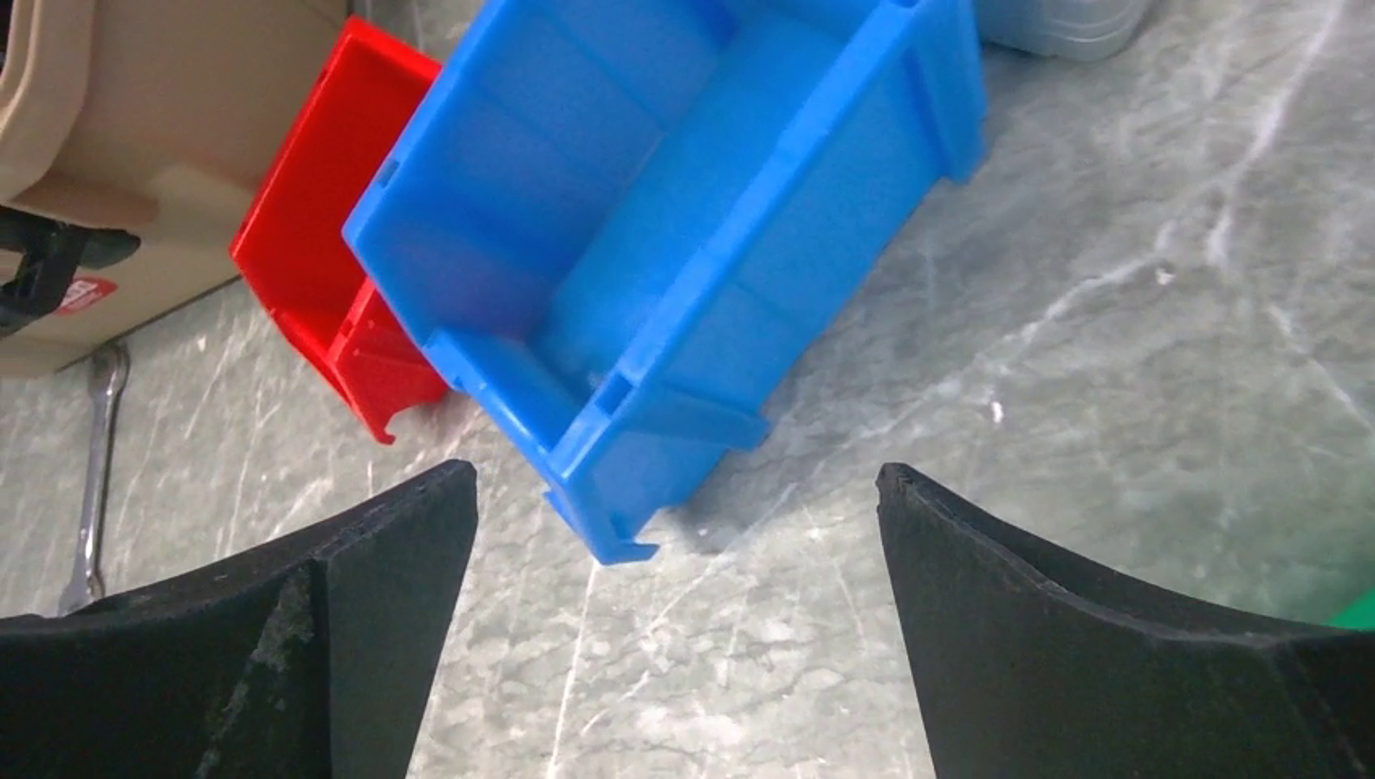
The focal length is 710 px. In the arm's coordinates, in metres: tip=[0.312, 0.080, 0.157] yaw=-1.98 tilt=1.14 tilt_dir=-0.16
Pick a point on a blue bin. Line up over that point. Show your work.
Blue bin: pixel (665, 163)
Spot straight below the gripper: (864, 504)
Gap right in the image ≈ -0.087 m
Gap up in the image ≈ 0.164 m
Image right, in the arm's axes = (cos(yaw), sin(yaw)) = (cos(-1.98), sin(-1.98)) = (-0.398, -0.917)
Image up, in the arm's axes = (-sin(yaw), cos(yaw)) = (0.917, -0.398)
Move = gap right · image right + gap up · image up = -0.087 · (-0.398, -0.917) + 0.164 · (0.917, -0.398) = (0.185, 0.015) m
New position = tip + move = (0.312, 0.080) + (0.185, 0.015) = (0.497, 0.095) m
Length of the move = √(0.185² + 0.015²) = 0.186 m
Already lined up (within 0.02 m)? 0.186 ≥ 0.02, so no
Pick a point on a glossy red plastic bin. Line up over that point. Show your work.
Glossy red plastic bin: pixel (294, 258)
Spot straight below the gripper: (864, 504)
Gap right in the image ≈ -0.298 m
Gap up in the image ≈ 0.137 m
Image right, in the arm's axes = (cos(yaw), sin(yaw)) = (cos(-1.98), sin(-1.98)) = (-0.398, -0.917)
Image up, in the arm's axes = (-sin(yaw), cos(yaw)) = (0.917, -0.398)
Move = gap right · image right + gap up · image up = -0.298 · (-0.398, -0.917) + 0.137 · (0.917, -0.398) = (0.244, 0.219) m
New position = tip + move = (0.312, 0.080) + (0.244, 0.219) = (0.556, 0.299) m
Length of the move = √(0.244² + 0.219²) = 0.328 m
Already lined up (within 0.02 m)? 0.328 ≥ 0.02, so no
